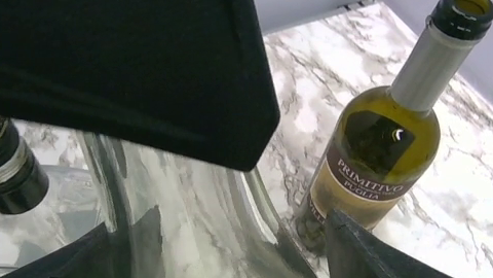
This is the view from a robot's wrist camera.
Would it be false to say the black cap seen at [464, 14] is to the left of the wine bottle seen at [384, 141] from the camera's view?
yes
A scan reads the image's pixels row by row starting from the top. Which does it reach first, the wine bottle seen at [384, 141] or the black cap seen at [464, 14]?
the black cap
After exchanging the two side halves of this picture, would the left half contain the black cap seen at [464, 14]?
yes
